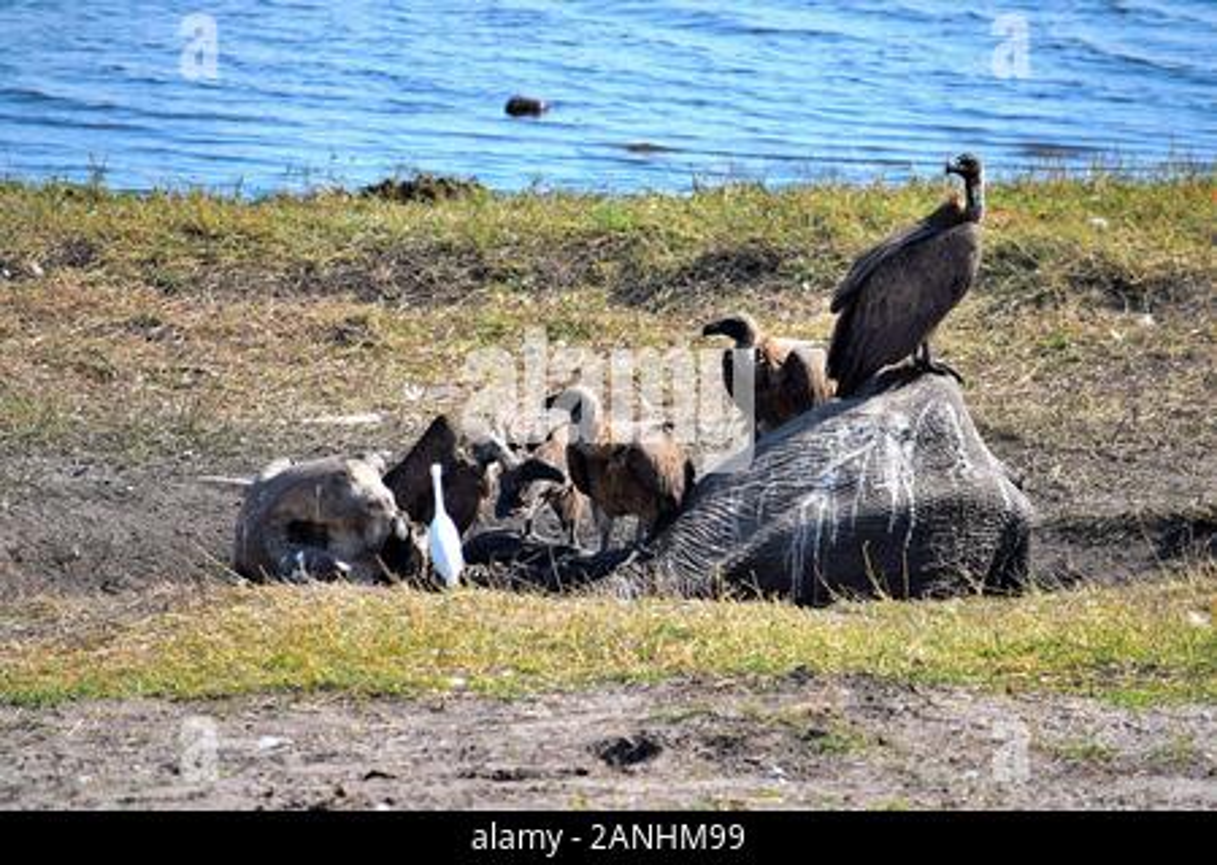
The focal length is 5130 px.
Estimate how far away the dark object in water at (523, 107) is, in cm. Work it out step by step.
Endpoints: (504, 106), (549, 106)
True size ~ 37.5 cm
Size in pixels = 549 - 504 = 45 px
Distance = focal length * true size / size in pixels = 5130 * 37.5 / 45 = 4275.0 cm
